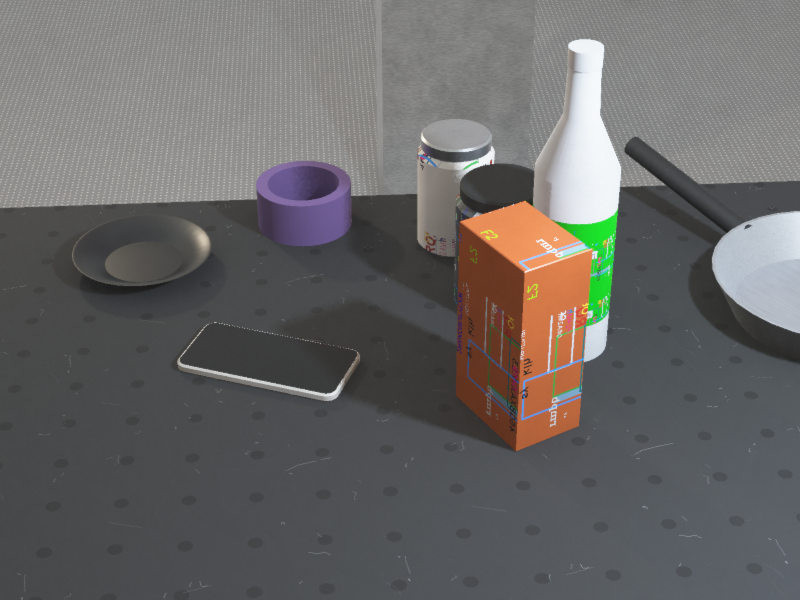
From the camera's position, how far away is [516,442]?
1.292m

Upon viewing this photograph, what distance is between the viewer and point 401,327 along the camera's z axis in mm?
1458

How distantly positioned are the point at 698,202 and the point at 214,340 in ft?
1.714

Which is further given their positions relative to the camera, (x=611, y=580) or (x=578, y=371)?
(x=578, y=371)

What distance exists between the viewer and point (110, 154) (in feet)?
11.068

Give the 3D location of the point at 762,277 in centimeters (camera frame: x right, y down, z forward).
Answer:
(36.5, -2.3, 152.4)

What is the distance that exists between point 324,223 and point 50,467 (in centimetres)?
42.9

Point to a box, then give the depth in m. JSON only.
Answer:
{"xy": [521, 323], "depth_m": 1.226}

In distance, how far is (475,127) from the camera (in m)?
1.534

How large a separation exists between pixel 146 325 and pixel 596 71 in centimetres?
50.1

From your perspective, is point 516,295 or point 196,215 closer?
point 516,295

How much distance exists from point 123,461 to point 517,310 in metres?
0.361

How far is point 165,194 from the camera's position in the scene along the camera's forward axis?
321.9 cm

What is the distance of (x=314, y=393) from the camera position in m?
1.357

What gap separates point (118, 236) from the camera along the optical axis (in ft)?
5.195

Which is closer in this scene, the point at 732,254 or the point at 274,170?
the point at 732,254

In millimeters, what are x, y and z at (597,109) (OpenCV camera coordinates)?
(169, -163, 1295)

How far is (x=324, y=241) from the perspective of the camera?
158.9 centimetres
